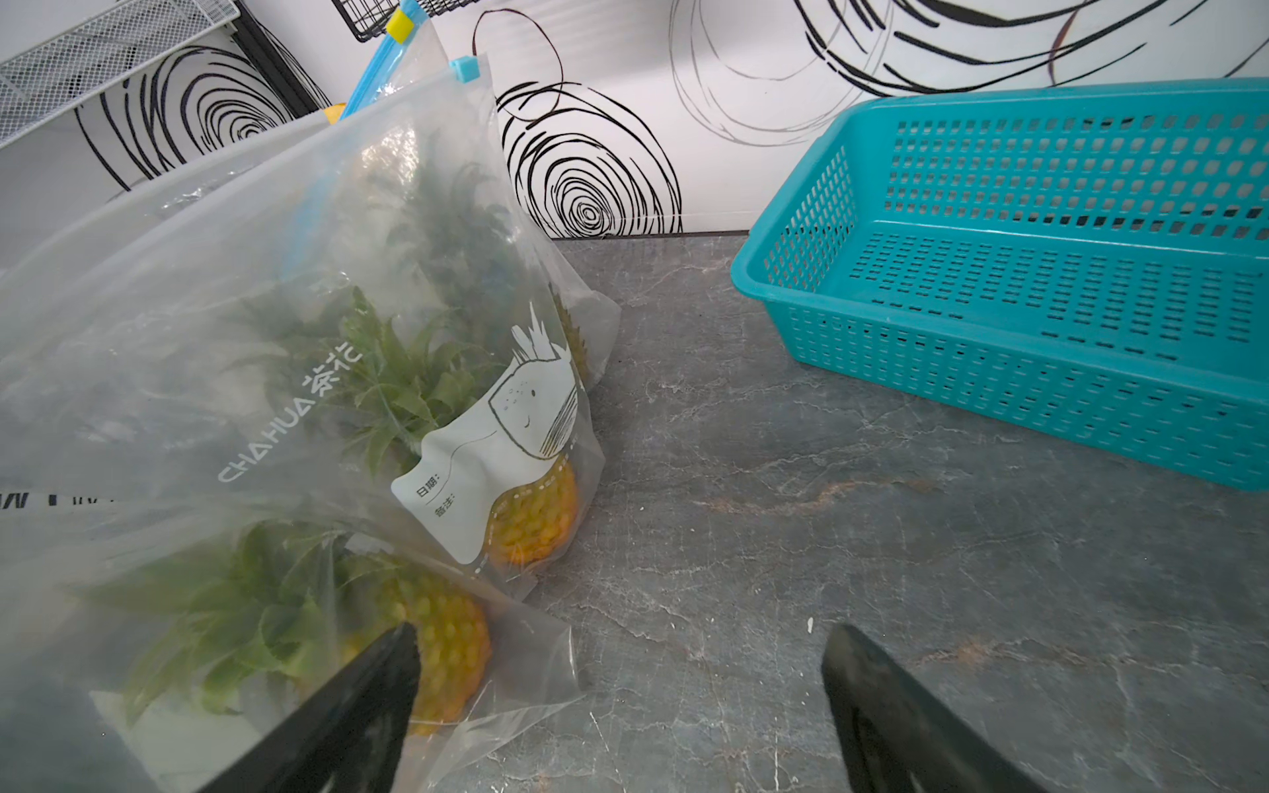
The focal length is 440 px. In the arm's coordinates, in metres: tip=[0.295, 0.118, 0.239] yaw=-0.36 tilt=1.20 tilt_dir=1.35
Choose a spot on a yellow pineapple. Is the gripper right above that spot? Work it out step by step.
Yellow pineapple: pixel (439, 640)
Going straight down, the gripper lands at: (754, 751)
Offset right in the picture ≈ -0.170 m
Offset up in the picture ≈ 0.047 m
Picture right, in the arm's axes = (cos(yaw), sin(yaw)) = (cos(-0.36), sin(-0.36)) = (0.936, -0.352)
Picture up, in the arm's axes = (-sin(yaw), cos(yaw)) = (0.352, 0.936)
Move = offset right × picture right + offset up × picture up = -0.170 × (0.936, -0.352) + 0.047 × (0.352, 0.936) = (-0.143, 0.104) m
New position = tip + move = (0.295, 0.118) + (-0.143, 0.104) = (0.152, 0.222) m
Distance to move = √((-0.143)² + 0.104²) = 0.177 m
Lined up (within 0.02 m)? 0.177 ≥ 0.02, so no
